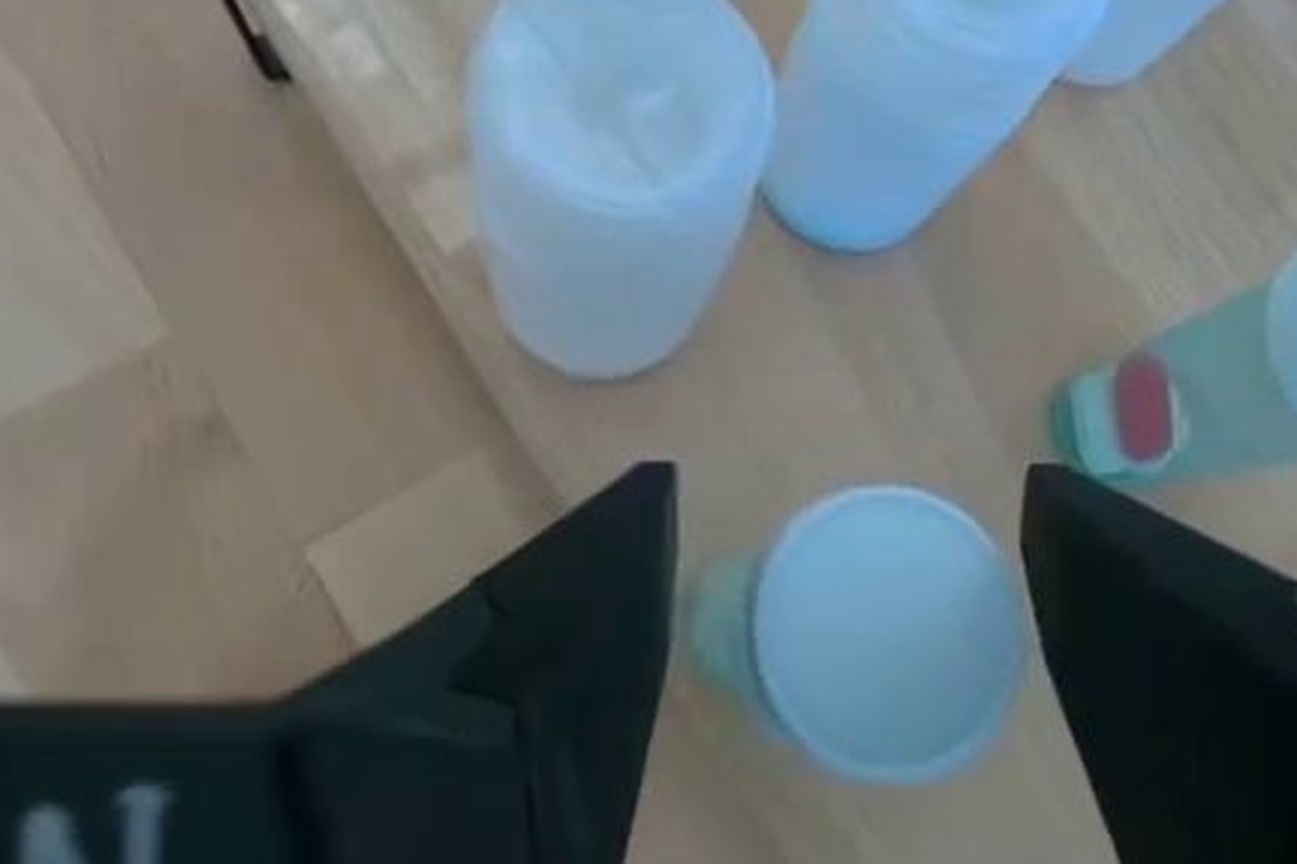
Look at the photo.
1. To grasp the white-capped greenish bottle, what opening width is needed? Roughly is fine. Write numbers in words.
three centimetres
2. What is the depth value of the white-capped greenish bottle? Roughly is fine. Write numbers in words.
nine centimetres
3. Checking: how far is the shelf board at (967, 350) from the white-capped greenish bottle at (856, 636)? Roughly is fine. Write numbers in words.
eight centimetres
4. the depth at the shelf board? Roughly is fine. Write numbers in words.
sixteen centimetres
